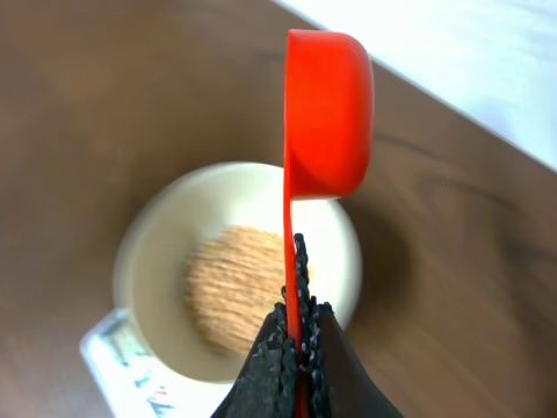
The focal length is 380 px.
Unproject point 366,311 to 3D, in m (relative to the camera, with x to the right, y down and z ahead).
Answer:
(0.080, 0.094, 0.341)

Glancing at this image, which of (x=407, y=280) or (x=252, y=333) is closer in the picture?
(x=252, y=333)

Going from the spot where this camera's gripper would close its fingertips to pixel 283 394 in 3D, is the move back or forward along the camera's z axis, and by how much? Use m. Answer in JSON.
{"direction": "back", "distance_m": 0.032}

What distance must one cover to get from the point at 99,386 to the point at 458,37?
0.479 metres

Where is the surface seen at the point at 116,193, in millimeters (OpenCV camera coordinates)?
(-189, -18, 446)

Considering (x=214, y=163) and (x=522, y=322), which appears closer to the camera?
(x=522, y=322)

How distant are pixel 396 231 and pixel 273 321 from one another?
308 millimetres

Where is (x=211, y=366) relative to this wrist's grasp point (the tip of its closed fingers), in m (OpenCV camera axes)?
(-0.052, 0.082, 0.185)

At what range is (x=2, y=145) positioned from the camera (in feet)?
1.672

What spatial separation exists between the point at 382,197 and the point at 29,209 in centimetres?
40.8

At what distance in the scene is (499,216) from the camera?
367 mm

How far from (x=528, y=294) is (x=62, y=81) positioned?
64.6 cm

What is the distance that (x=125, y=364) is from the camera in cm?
33.4

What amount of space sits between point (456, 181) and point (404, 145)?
0.230 feet

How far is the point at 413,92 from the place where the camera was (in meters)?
0.461

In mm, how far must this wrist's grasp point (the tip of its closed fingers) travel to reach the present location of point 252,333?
218

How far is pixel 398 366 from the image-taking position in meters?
0.316

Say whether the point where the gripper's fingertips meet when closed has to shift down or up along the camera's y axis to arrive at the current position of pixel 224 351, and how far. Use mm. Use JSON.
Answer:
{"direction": "down", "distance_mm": 78}

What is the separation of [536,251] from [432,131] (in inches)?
6.55

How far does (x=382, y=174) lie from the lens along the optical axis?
40.9 centimetres

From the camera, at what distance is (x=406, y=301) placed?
34.0 cm

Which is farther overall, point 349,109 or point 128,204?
point 128,204

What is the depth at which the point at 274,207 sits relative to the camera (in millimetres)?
333

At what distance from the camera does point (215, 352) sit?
29.9 cm

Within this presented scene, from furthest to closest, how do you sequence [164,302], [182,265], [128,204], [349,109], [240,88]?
[240,88], [128,204], [182,265], [164,302], [349,109]

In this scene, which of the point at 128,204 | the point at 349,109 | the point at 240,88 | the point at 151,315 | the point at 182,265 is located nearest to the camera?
the point at 349,109

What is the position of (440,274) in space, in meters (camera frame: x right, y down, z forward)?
(0.152, 0.061, 0.348)
